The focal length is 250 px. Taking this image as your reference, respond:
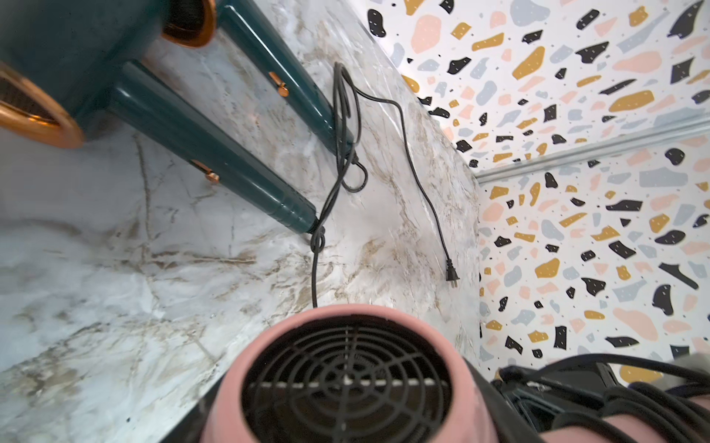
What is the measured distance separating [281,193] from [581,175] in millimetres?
814

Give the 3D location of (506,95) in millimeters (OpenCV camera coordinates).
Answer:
(335, -272, 537)

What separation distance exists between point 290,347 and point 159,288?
156mm

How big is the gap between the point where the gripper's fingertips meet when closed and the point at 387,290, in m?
0.293

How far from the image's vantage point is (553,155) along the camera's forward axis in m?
0.690

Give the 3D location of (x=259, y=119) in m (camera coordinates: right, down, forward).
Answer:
(-0.091, -0.104, 0.249)

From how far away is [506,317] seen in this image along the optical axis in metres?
0.694

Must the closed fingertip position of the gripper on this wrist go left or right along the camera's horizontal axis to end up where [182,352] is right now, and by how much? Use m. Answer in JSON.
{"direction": "left", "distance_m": 0.126}

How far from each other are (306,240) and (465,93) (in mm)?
497

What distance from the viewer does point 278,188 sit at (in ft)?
0.715

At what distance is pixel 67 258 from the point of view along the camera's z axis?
14.9 centimetres

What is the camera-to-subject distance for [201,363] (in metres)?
0.194

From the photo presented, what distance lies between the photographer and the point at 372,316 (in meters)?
0.086

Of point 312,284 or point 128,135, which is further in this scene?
point 312,284

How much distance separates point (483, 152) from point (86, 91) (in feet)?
2.640

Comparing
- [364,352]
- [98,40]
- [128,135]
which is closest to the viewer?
[364,352]

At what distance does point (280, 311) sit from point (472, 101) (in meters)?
0.580

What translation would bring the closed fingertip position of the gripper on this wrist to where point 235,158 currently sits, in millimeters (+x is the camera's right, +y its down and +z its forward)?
(-87, -102, 93)

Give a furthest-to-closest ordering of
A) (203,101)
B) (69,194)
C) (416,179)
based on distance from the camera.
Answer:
(416,179)
(203,101)
(69,194)

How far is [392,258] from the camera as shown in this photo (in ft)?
1.308

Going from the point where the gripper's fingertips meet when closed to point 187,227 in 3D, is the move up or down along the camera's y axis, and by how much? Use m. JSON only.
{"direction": "up", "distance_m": 0.052}

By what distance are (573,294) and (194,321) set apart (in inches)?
31.57

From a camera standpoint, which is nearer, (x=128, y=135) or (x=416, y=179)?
(x=128, y=135)

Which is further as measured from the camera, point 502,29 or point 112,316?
point 502,29

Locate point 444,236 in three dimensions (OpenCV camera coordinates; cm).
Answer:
(21.0, 1.2, 55.6)

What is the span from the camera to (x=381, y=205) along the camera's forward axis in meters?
0.390

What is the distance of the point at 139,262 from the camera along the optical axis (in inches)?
6.80
